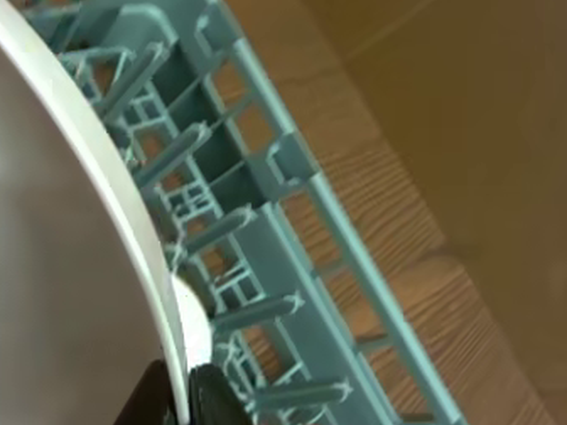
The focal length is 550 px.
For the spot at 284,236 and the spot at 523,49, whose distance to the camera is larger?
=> The spot at 523,49
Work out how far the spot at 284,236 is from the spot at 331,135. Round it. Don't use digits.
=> Twenty centimetres
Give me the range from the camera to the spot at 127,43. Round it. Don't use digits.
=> Thirty-six centimetres
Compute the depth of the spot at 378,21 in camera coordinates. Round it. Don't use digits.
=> Fifty-five centimetres
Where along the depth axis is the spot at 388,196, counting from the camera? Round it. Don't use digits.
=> Fifty-five centimetres
